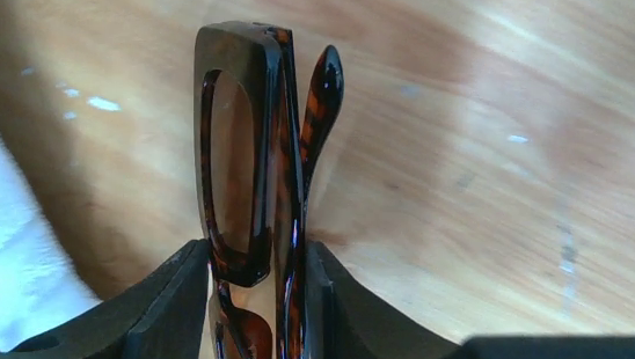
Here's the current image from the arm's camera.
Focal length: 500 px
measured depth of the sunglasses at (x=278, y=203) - 12cm
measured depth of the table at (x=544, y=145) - 13cm
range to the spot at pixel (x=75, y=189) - 16cm
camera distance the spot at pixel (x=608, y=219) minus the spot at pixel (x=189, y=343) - 2cm
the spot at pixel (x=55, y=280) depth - 14cm
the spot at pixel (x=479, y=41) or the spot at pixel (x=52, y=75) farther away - the spot at pixel (x=52, y=75)
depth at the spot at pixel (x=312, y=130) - 13cm
